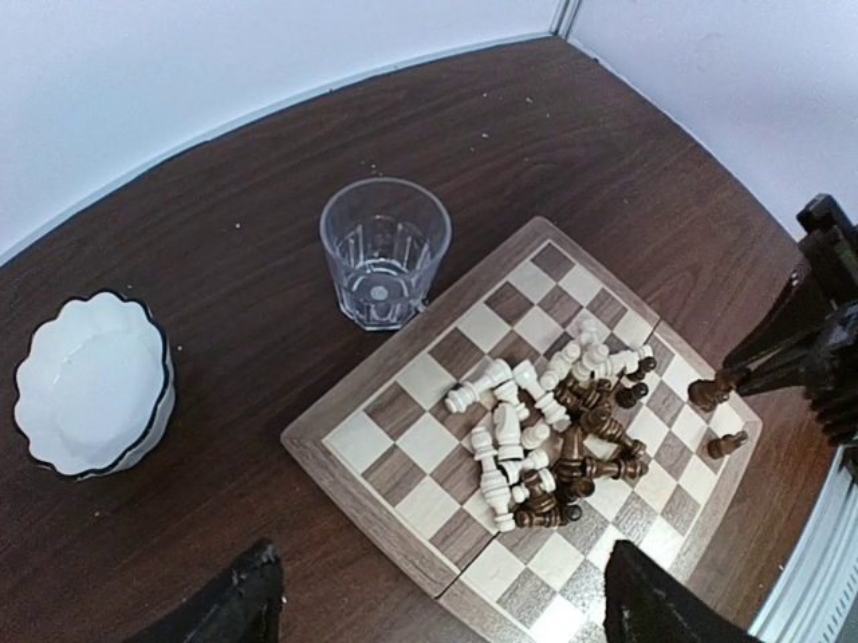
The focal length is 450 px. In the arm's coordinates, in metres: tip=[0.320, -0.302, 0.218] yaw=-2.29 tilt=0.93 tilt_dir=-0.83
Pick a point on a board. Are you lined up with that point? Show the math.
Board: at (380, 442)
Going straight down, the gripper lands at: (400, 563)
Offset right in the image ≈ -0.016 m
Offset up in the image ≈ 0.075 m
Image right, in the arm's axes = (cos(yaw), sin(yaw)) = (cos(-2.29), sin(-2.29)) = (-0.659, -0.752)
Image up, in the arm's axes = (-sin(yaw), cos(yaw)) = (0.752, -0.659)
Move = offset right · image right + offset up · image up = -0.016 · (-0.659, -0.752) + 0.075 · (0.752, -0.659) = (0.067, -0.037) m
Target = tip + move = (0.320, -0.302) + (0.067, -0.037) = (0.387, -0.339) m
Distance to move = √(0.067² + (-0.037)²) = 0.077 m
Lined up (within 0.02 m)? 0.077 ≥ 0.02, so no
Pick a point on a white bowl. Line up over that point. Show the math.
White bowl: at (97, 394)
Going straight down, the gripper lands at: (400, 563)
Offset right in the image ≈ -0.239 m
Offset up in the image ≈ 0.090 m
Image right, in the arm's axes = (cos(yaw), sin(yaw)) = (cos(-2.29), sin(-2.29)) = (-0.659, -0.752)
Image up, in the arm's axes = (-sin(yaw), cos(yaw)) = (0.752, -0.659)
Move = offset right · image right + offset up · image up = -0.239 · (-0.659, -0.752) + 0.090 · (0.752, -0.659) = (0.225, 0.120) m
Target = tip + move = (0.320, -0.302) + (0.225, 0.120) = (0.545, -0.182) m
Distance to move = √(0.225² + 0.120²) = 0.255 m
Lined up already (within 0.02 m)? 0.255 ≥ 0.02, so no
